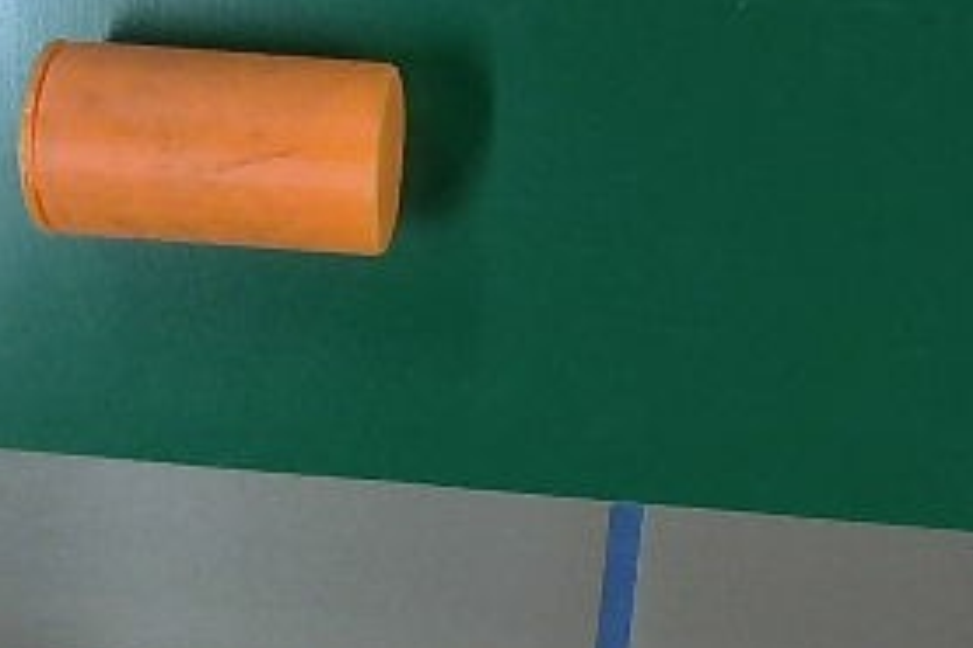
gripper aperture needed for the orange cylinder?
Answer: 0.043 m
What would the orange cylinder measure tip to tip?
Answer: 0.087 m
